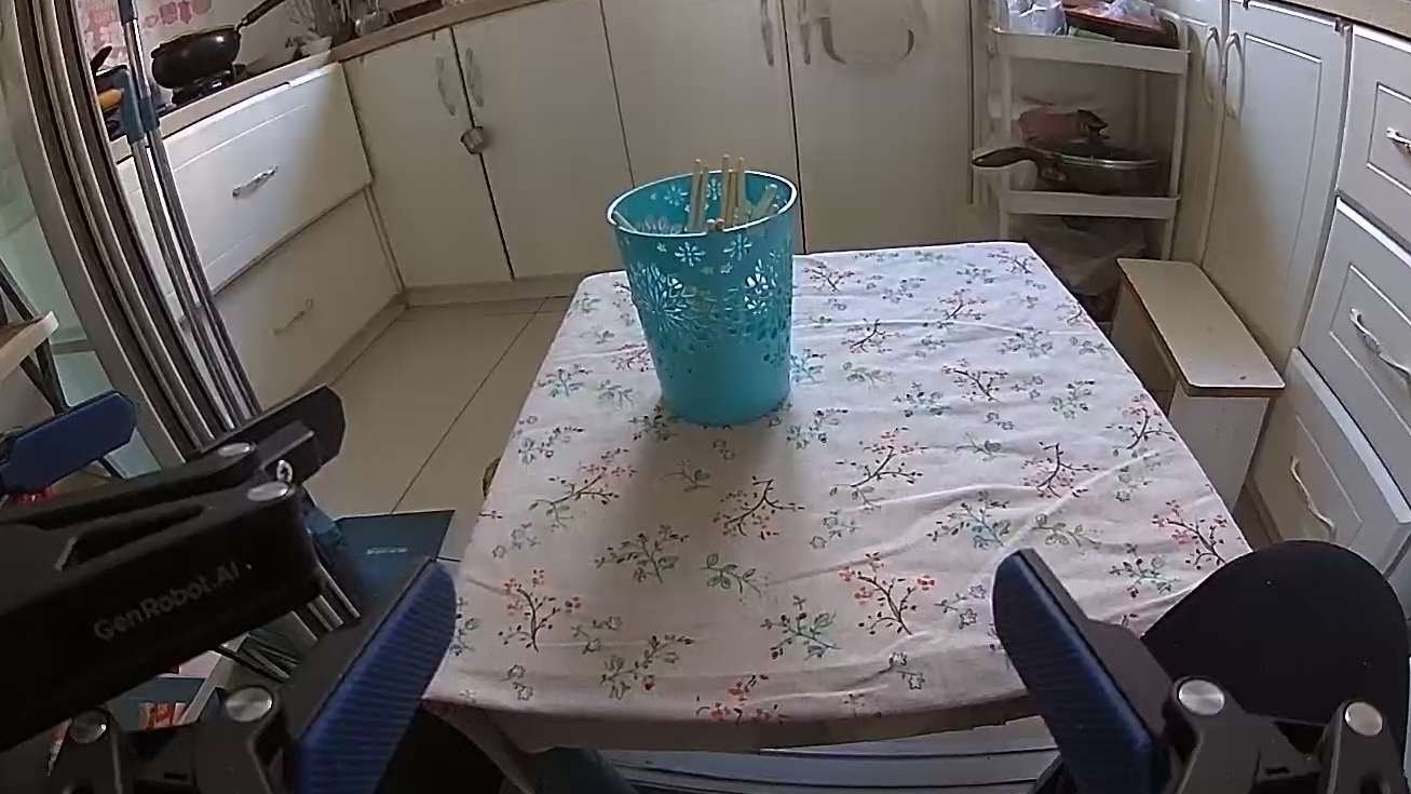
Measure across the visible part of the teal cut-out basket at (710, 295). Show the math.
True span ≈ 10.6 cm
Edges: (633, 298), (791, 298)
Span in pixels = 791 - 633 = 158 px
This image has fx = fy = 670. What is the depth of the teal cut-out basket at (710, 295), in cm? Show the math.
Depth = focal length · true span / span in pixels = 670 · 10.6 / 158 = 44.9 cm
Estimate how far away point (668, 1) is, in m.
1.200
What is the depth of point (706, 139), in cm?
136.5
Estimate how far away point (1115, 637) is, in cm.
7.9
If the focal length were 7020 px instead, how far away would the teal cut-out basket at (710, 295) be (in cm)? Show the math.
Depth = focal length · true span / span in pixels = 7020 · 10.6 / 158 = 471.0 cm
